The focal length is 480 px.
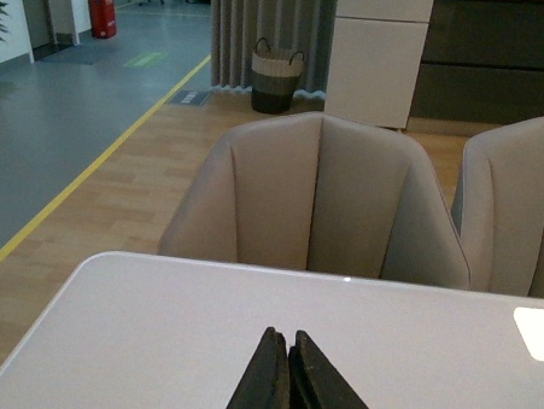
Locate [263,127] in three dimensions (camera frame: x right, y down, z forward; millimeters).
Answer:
(-14, -121, 777)

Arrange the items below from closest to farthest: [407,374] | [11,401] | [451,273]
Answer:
[11,401] → [407,374] → [451,273]

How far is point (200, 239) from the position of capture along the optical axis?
76.5 cm

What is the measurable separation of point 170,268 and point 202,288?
0.07 meters

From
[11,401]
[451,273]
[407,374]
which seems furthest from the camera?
[451,273]

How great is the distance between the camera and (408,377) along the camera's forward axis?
554mm

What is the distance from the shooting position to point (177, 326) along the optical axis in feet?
2.00

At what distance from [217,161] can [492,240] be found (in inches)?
18.29

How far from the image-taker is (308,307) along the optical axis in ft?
2.19

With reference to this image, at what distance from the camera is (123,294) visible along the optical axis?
663 mm

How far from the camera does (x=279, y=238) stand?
2.634ft

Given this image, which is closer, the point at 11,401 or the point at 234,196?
the point at 11,401

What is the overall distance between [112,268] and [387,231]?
0.44m

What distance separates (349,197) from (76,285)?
1.436ft

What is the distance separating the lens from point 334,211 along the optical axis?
79.1cm

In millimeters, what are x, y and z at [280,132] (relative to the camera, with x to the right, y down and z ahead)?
(12, -113, 775)

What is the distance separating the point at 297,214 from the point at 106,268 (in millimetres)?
314

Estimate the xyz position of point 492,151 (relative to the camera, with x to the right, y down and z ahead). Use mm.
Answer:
(353, -84, 802)

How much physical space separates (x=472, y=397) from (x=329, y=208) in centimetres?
35.7

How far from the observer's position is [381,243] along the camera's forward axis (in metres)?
0.79

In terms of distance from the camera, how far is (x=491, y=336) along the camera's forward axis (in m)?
0.62

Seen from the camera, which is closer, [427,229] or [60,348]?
[60,348]

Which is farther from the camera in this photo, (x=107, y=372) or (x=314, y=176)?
(x=314, y=176)
